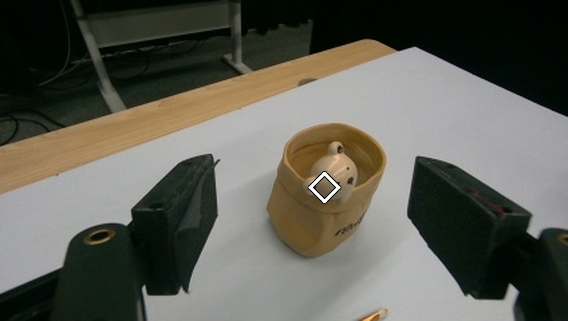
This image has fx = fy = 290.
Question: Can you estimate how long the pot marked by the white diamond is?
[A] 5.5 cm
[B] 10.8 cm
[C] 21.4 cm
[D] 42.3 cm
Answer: [B] 10.8 cm

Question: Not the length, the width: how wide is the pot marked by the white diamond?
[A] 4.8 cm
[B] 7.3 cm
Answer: [B] 7.3 cm

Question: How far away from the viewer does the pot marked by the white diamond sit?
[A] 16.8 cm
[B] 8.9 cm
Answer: [A] 16.8 cm

